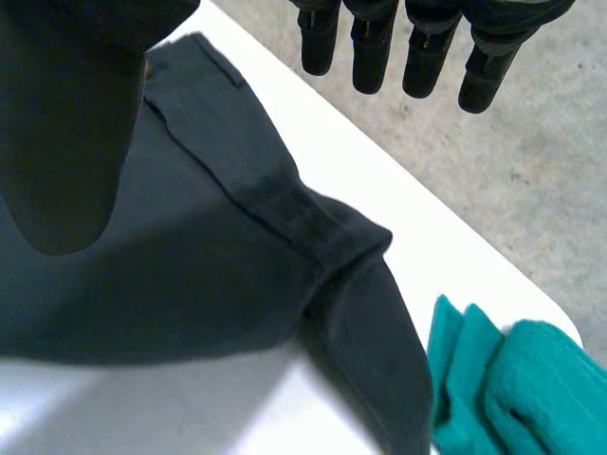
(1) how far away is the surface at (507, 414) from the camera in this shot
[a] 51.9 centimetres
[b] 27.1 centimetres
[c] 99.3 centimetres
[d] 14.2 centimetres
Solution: b
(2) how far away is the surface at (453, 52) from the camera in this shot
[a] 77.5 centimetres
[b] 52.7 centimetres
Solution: b
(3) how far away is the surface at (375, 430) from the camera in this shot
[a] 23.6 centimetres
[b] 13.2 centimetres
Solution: a
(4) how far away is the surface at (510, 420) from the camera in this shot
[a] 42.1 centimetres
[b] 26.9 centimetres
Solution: b
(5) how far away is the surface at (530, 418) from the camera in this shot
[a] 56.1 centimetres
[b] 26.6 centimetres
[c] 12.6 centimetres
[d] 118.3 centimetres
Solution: b
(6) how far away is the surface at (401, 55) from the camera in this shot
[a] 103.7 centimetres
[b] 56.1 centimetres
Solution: b
